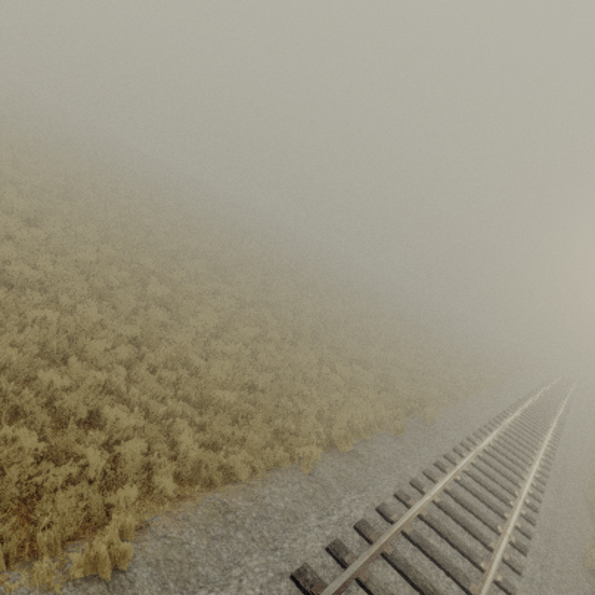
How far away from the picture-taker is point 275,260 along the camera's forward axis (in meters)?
34.6

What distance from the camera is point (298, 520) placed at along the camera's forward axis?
8.09m

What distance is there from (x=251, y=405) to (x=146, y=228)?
44.2 ft

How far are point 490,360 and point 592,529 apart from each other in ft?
96.7

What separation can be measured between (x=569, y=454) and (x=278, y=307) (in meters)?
15.2

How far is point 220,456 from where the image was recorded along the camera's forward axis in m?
8.77

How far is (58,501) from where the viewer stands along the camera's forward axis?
5.76m

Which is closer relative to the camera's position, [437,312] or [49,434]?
[49,434]

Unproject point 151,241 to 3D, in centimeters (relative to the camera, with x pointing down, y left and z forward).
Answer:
(-247, 646, 1989)

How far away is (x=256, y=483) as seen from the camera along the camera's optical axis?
854 centimetres

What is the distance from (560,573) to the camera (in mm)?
11747

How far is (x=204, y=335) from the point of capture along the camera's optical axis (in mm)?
14169

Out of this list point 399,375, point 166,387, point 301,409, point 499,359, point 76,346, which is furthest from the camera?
point 499,359

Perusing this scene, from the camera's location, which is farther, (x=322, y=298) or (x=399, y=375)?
(x=322, y=298)

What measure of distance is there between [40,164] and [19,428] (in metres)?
21.1

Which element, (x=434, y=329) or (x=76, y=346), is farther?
(x=434, y=329)

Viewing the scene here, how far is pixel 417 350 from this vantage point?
29404 millimetres

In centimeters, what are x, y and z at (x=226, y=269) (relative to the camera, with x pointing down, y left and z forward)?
(-145, 367, 2338)

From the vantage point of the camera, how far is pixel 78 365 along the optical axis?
8.53 metres

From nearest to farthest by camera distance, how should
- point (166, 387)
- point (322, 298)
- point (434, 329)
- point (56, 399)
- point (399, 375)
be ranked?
point (56, 399), point (166, 387), point (399, 375), point (322, 298), point (434, 329)

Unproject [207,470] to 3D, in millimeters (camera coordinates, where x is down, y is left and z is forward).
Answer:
(3070, 1663, 8522)
